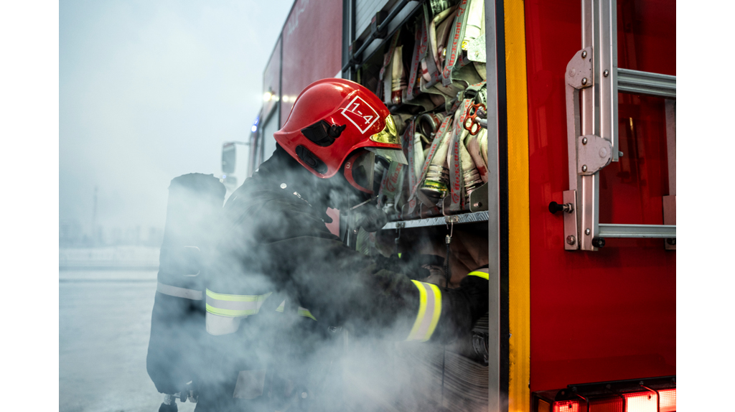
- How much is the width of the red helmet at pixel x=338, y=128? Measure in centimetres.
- 26.6 centimetres.
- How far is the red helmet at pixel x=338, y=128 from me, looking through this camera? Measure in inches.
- 52.6 inches.
